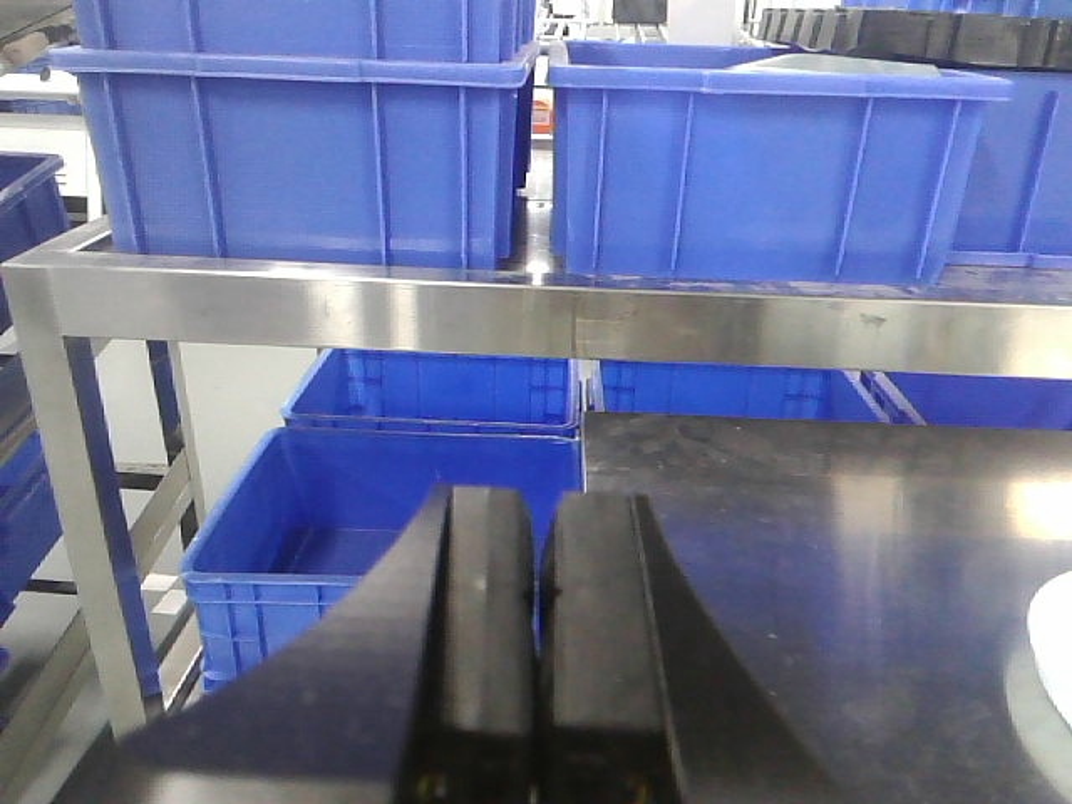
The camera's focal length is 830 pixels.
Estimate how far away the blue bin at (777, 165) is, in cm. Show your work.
True span ≈ 32.1 cm
Edges: (555, 157), (966, 173)
Span in the image = √((966 − 555)² + (173 − 157)²) = 411 px
Distance from the camera = focal length × true span / span in the image = 830 × 32.1 / 411 = 64.8 cm
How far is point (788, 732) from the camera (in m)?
0.073
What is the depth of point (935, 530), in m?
0.527
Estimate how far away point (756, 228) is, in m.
0.673
